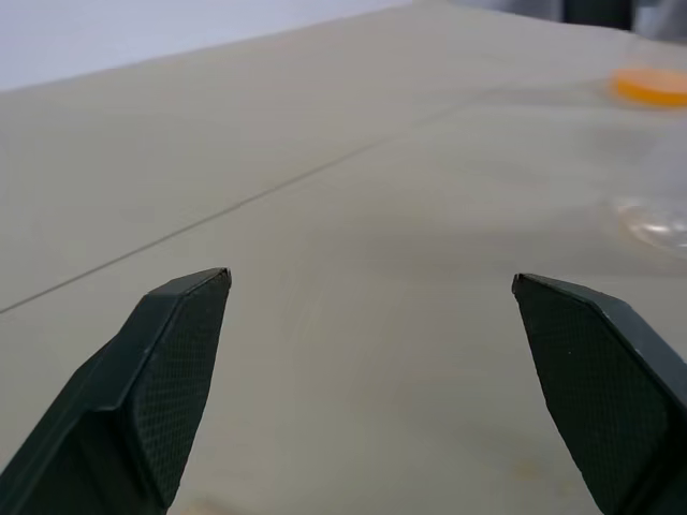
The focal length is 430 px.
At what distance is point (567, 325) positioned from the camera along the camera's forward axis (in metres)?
0.08

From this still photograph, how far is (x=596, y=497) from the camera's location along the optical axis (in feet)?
0.23

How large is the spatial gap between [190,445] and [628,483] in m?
0.07

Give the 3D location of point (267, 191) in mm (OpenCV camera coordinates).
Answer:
(-57, -49, 319)

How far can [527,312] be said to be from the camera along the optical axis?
9.6 cm

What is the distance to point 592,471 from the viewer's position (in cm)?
7.1

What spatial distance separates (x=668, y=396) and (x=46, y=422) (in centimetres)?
8.4

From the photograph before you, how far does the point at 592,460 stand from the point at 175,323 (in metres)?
0.07

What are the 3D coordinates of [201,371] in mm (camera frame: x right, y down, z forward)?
(-27, 22, 80)

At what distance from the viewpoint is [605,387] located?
0.07 metres

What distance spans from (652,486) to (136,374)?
0.07 metres

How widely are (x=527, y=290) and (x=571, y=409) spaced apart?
0.094 ft

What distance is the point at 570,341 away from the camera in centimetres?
7.8

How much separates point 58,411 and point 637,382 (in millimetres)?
82

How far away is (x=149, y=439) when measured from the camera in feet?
0.20

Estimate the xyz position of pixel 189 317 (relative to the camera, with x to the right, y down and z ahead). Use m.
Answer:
(-0.027, 0.011, 0.075)

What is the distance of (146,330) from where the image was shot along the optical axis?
6.6 cm

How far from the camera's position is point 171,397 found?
2.64 inches
